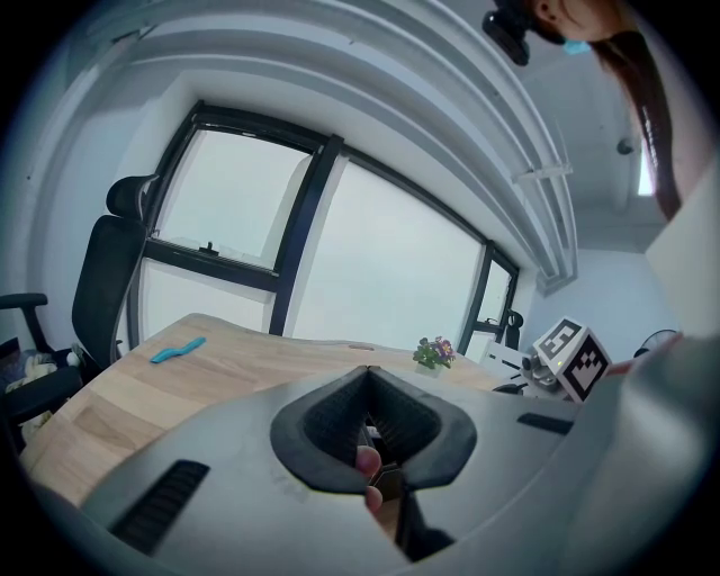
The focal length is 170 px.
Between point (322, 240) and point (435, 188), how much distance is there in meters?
0.855

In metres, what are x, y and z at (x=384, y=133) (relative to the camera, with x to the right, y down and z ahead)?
(0.103, -0.775, 0.686)

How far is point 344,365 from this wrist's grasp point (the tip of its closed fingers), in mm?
465

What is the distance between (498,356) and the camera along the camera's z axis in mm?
1047

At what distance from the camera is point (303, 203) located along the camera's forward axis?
0.778 metres

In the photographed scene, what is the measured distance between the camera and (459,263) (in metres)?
1.415

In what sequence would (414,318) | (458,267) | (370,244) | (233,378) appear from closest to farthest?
1. (233,378)
2. (370,244)
3. (414,318)
4. (458,267)

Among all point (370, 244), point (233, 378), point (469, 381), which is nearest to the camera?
point (233, 378)

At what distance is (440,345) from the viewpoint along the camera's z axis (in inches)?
20.78

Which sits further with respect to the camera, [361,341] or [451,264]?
[451,264]

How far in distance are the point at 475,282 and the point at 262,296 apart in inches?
70.56

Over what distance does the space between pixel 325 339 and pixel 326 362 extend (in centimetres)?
55.3

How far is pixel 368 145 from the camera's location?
812 millimetres

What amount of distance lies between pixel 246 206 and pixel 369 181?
74.6 centimetres

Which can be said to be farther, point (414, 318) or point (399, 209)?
point (414, 318)

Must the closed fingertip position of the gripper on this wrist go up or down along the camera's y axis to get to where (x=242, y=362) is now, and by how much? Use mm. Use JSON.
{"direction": "down", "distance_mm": 143}

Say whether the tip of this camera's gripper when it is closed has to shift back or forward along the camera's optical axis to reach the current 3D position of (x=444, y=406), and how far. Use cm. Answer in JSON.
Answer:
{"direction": "back", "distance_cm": 5.6}

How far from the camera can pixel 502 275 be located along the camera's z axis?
173.7cm

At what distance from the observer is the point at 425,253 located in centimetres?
124.4

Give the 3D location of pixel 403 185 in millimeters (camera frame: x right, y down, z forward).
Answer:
(269, -687, 1043)

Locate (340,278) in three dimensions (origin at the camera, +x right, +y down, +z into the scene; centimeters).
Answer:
(-14.3, -4.4, 101.9)

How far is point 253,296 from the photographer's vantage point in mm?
800

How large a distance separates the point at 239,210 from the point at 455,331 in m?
1.943

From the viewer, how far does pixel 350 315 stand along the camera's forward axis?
3.537 feet

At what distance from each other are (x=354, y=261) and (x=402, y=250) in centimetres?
35.9

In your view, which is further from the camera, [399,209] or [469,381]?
[399,209]

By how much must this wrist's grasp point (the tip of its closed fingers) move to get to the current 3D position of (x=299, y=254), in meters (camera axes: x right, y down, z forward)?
(-0.330, -0.209, 0.705)
